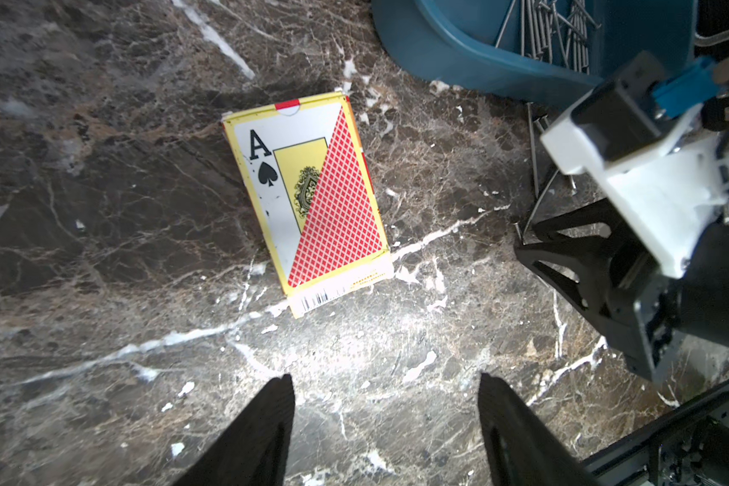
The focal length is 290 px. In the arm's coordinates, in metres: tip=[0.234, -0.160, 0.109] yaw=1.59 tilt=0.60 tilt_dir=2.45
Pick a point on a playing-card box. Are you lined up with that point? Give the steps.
Playing-card box: at (293, 141)
Spot straight below the gripper: (326, 308)
Gap right in the image: about -0.020 m
Gap up in the image: about 0.092 m
Image right, in the arm's axes = (cos(yaw), sin(yaw)) = (cos(1.59), sin(1.59)) = (-0.019, 1.000)
Image up, in the arm's axes = (-sin(yaw), cos(yaw)) = (-1.000, -0.019)
Move = gap right * image right + gap up * image up = -0.020 * (-0.019, 1.000) + 0.092 * (-1.000, -0.019) = (-0.092, -0.022) m
Target = tip + move = (0.234, -0.160) + (-0.092, -0.022) = (0.142, -0.182) m
Length of the move = sqrt((-0.092)^2 + (-0.022)^2) = 0.095 m
Lined up (within 0.02 m)? 0.095 >= 0.02, so no
